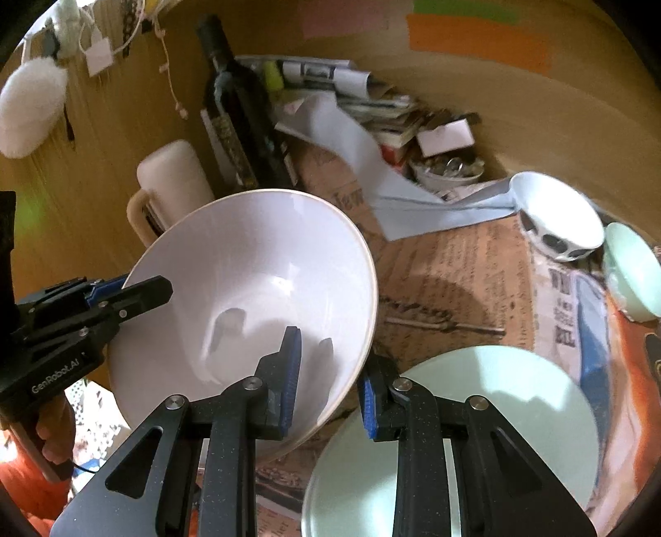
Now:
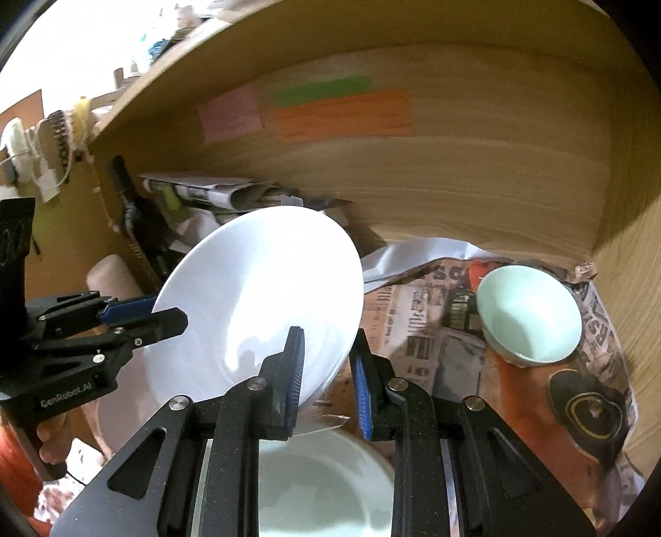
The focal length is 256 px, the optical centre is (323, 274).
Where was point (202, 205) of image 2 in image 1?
[318, 87]
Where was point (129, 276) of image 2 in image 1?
[198, 167]
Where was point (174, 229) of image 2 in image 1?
[282, 108]
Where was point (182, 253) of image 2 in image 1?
[285, 138]
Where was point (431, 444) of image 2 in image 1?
on the gripper
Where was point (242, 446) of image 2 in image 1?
on the gripper
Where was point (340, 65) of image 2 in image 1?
out of view
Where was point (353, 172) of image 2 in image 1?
[486, 94]
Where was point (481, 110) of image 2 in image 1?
out of view
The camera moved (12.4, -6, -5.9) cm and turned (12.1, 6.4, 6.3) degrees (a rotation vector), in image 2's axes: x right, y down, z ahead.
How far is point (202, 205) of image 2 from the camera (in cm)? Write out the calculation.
Same point in image 1: (318, 87)
Lens distortion: too large to triangulate
Depth ≈ 35.7 cm
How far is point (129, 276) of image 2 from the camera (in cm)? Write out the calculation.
Same point in image 1: (198, 167)
Lens distortion: too large to triangulate
Depth ≈ 33.6 cm
